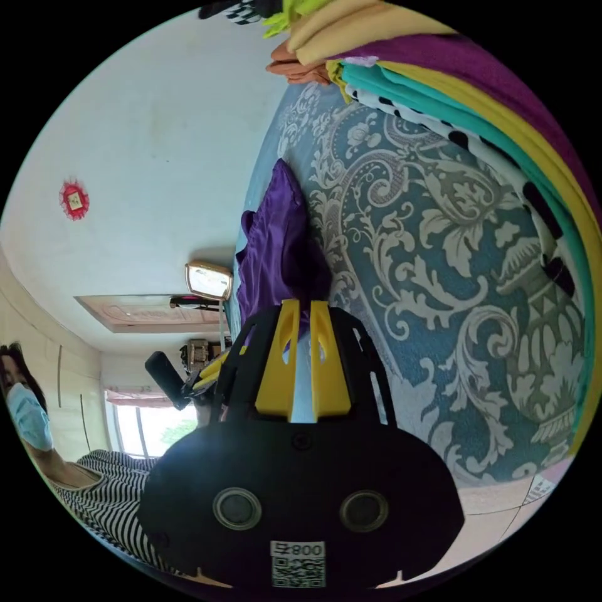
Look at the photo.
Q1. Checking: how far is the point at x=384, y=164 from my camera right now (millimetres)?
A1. About 130 mm

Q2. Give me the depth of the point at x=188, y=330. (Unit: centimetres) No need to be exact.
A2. About 230 cm

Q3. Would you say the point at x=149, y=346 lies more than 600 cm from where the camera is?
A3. No

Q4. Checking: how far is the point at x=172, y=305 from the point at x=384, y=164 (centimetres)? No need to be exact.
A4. About 199 cm

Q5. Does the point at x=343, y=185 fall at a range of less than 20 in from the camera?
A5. Yes

